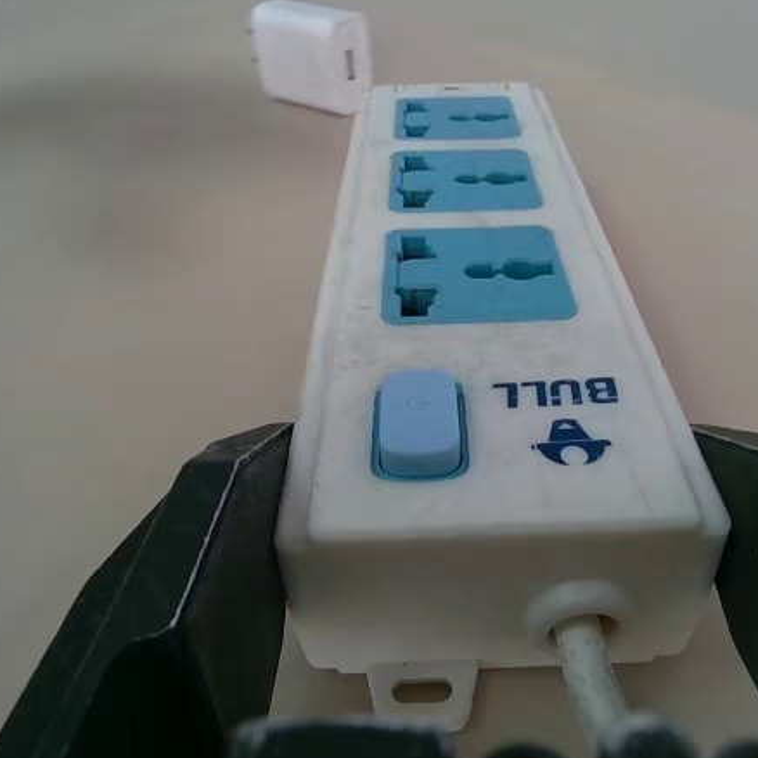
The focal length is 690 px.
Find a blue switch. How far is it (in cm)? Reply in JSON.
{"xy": [416, 424], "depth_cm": 8.4}
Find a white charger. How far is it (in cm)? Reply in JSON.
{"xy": [305, 54], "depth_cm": 25.2}
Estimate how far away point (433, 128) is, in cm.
16.6
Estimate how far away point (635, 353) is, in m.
0.10
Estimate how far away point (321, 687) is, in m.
0.11
